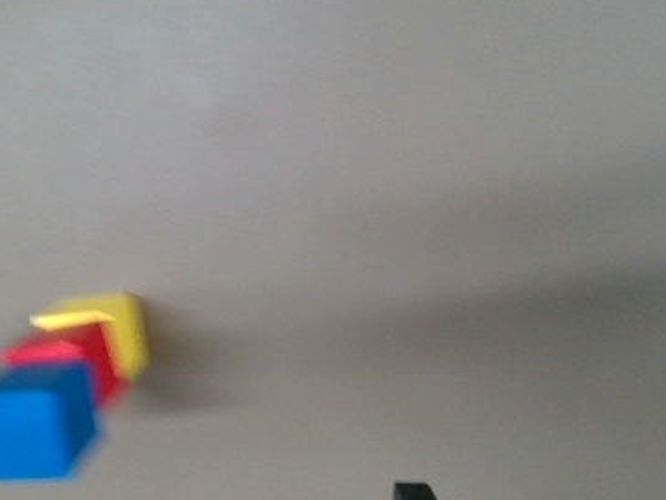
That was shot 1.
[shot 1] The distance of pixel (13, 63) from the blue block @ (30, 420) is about 252 millimetres.
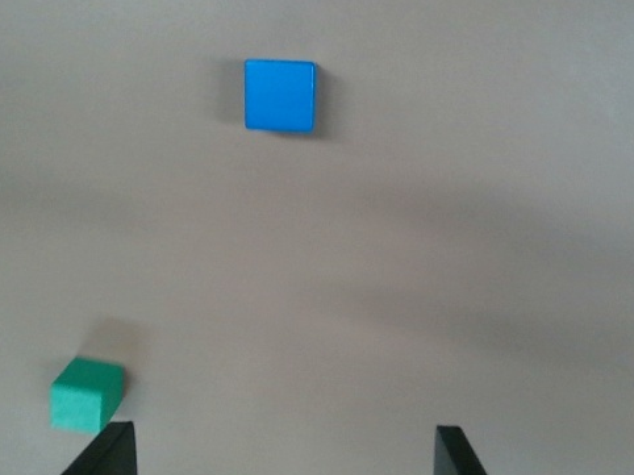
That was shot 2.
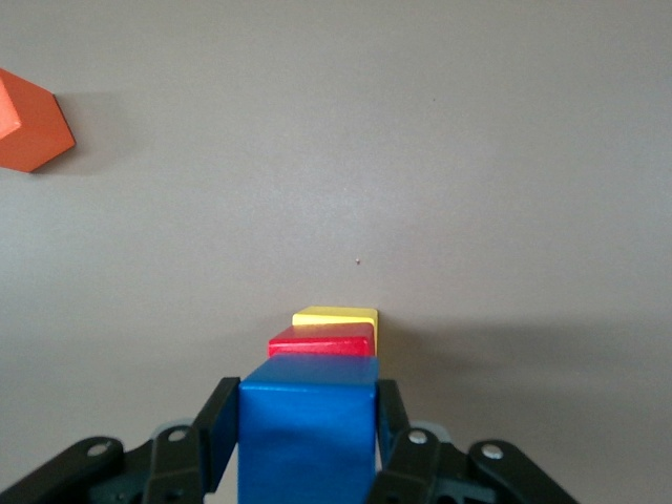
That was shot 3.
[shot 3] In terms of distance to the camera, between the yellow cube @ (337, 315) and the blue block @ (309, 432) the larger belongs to the yellow cube.
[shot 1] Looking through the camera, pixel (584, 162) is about 446 millimetres away.
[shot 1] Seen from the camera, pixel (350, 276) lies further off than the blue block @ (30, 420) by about 136 millimetres.
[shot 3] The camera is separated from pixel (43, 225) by 333 millimetres.
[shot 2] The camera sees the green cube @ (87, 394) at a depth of 470 millimetres.
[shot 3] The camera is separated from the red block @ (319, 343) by 187 millimetres.
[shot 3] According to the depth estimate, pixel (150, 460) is 107 millimetres from the camera.
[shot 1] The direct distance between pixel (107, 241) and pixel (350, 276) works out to 167 millimetres.
